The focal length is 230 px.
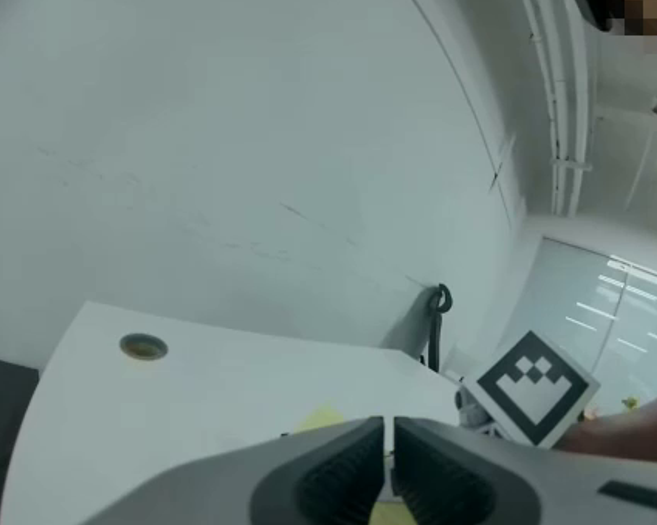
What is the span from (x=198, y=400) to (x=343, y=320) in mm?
783

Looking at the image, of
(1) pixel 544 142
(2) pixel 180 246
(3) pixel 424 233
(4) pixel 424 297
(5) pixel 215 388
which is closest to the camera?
(5) pixel 215 388

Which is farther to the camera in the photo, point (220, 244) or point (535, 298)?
point (535, 298)

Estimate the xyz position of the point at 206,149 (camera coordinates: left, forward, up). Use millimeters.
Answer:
(318, 583, 292)

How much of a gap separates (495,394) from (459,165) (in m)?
1.43

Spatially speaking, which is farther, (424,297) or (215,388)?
(424,297)

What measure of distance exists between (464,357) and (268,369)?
2.789 feet

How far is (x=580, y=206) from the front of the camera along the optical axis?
1773 mm

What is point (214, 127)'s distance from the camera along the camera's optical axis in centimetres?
57.8

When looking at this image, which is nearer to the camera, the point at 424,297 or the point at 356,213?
the point at 356,213

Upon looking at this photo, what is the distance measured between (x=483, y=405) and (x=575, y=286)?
2.94m

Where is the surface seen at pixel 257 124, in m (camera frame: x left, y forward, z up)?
(0.207, 0.633, 0.381)

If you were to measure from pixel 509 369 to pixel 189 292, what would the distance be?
72.4 cm

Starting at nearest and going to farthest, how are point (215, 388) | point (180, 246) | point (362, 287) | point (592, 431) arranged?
point (592, 431) < point (215, 388) < point (180, 246) < point (362, 287)

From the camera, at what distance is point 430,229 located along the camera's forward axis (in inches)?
46.23

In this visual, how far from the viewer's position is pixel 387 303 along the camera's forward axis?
1.12m

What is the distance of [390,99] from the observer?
835mm

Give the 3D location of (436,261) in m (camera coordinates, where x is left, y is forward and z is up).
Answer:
(-0.635, 1.291, 0.019)

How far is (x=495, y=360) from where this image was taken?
0.341 ft

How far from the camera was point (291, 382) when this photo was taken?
0.35m

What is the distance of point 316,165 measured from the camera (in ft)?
2.48

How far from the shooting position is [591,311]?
1.41 meters

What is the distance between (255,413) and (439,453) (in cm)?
25.8
